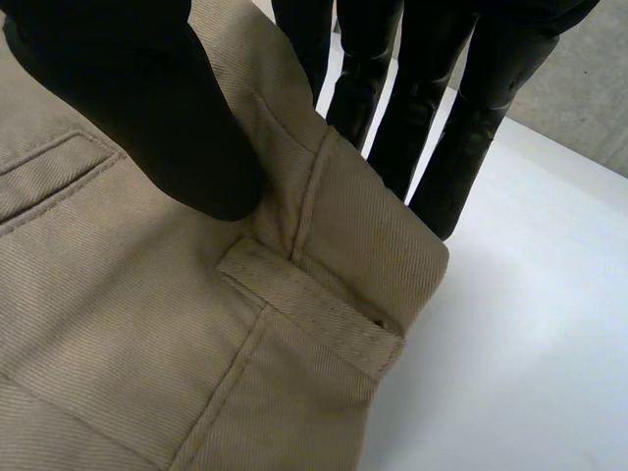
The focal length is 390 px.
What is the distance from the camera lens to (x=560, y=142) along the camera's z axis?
20.27 inches

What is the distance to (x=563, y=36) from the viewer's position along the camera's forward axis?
1.623ft

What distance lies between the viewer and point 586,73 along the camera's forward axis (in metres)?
0.482

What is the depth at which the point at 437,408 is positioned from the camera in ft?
0.567

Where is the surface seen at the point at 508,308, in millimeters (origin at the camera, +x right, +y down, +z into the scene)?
(114, 44, 221)

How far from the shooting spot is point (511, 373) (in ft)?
0.624

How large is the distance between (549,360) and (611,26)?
0.467m

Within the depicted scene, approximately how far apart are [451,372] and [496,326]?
4.4cm

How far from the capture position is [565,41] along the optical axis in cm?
49.3

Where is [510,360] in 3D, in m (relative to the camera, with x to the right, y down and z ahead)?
(0.102, 0.065, 0.195)

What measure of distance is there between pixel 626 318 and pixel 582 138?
356 millimetres

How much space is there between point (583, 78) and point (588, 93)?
20 mm

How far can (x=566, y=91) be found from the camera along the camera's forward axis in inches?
19.73

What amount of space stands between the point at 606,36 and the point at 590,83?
0.173ft

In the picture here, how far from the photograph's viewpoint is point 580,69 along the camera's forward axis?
486 millimetres

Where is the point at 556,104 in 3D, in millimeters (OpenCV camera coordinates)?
(330, -171, 513)

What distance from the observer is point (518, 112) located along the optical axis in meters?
0.553
